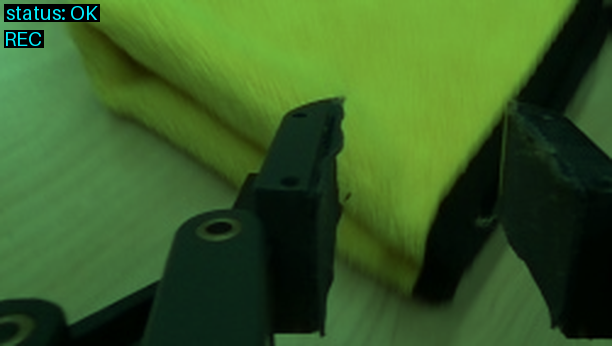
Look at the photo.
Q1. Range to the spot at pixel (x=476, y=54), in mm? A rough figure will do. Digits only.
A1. 199

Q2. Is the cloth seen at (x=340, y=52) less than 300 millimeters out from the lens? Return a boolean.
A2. True

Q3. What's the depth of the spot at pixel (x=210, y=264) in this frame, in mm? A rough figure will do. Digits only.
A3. 68

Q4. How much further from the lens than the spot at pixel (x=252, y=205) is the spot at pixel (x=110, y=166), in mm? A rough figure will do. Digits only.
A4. 90

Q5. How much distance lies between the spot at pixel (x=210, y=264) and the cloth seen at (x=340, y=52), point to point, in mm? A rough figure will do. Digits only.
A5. 138

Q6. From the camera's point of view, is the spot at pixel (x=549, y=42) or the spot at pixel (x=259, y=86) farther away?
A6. spot at pixel (x=549, y=42)

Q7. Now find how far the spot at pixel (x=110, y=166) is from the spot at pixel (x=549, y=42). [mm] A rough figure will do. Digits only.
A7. 173

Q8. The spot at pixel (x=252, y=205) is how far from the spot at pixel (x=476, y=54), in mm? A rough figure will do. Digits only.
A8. 149

